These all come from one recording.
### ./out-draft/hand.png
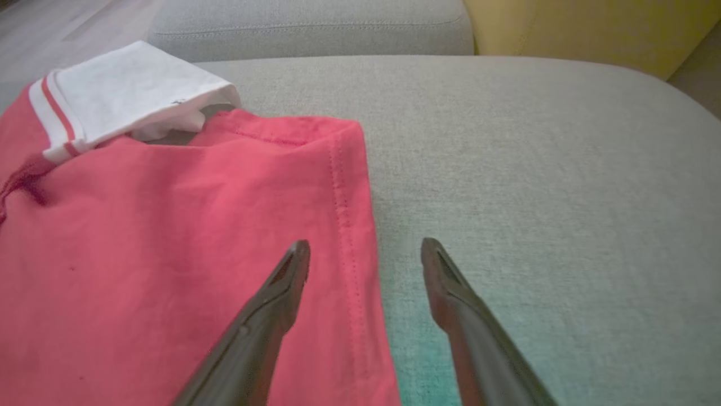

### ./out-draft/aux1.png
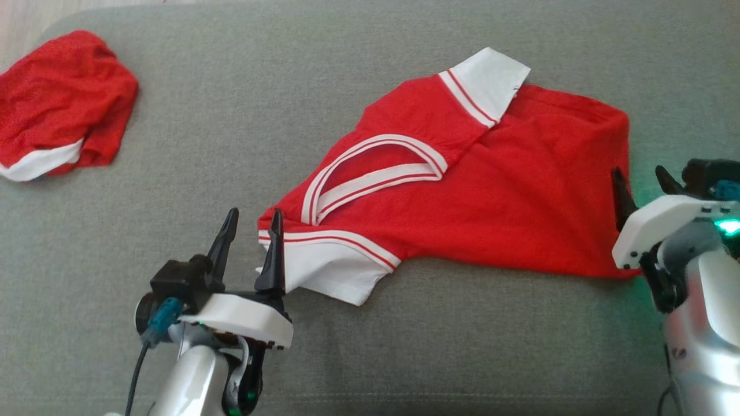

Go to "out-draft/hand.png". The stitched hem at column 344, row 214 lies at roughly 13 centimetres from the camera.
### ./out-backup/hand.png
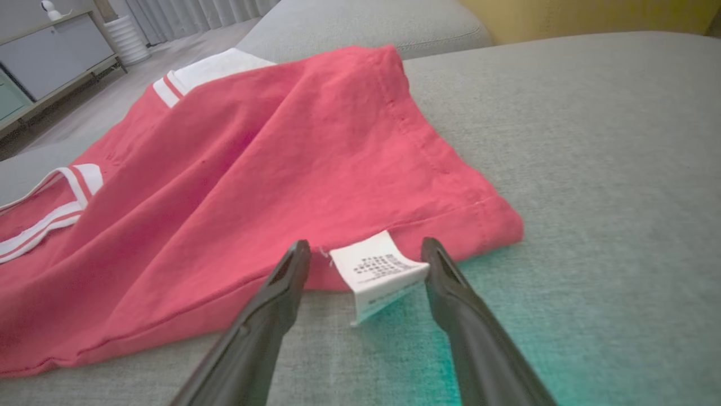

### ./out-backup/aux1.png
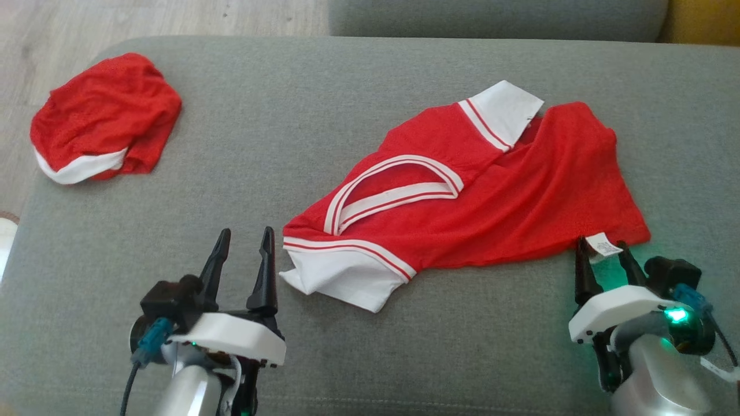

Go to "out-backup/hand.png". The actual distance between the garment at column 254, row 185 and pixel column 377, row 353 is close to 9 centimetres.
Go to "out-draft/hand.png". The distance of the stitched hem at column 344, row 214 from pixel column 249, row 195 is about 5 centimetres.
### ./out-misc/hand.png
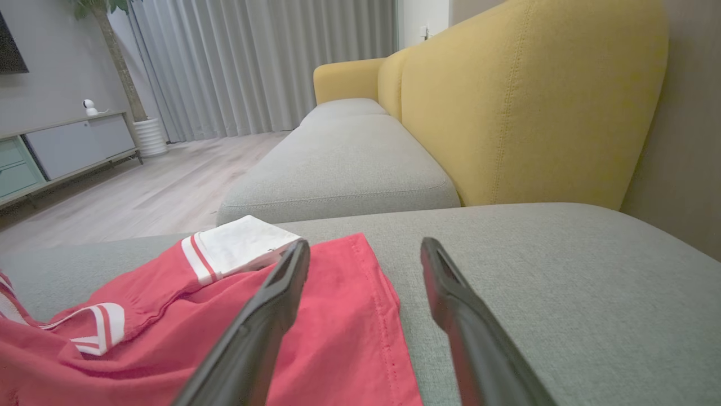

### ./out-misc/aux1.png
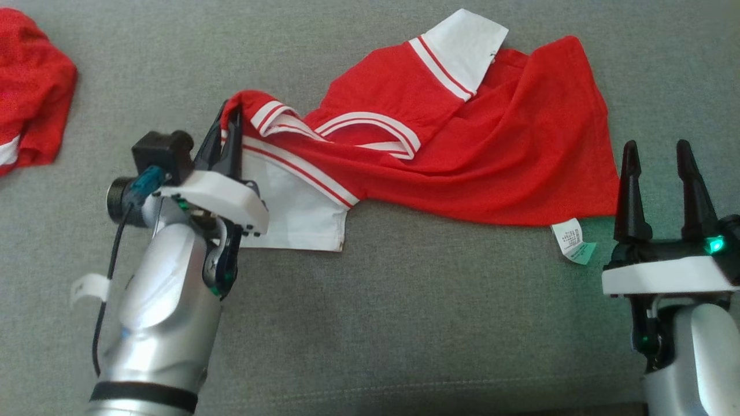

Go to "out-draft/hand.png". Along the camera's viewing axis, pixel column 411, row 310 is 13 centimetres out.
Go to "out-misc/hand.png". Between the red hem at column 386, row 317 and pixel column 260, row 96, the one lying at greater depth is pixel column 260, row 96.
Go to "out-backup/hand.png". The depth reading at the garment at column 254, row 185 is 13 centimetres.
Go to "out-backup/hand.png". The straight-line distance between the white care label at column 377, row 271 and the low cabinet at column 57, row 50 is 295 centimetres.
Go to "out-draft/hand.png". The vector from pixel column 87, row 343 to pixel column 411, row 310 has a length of 13 centimetres.
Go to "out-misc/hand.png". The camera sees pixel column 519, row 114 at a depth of 48 centimetres.
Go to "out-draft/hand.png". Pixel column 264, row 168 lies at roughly 13 centimetres from the camera.
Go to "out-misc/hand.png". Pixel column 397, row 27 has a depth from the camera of 301 centimetres.
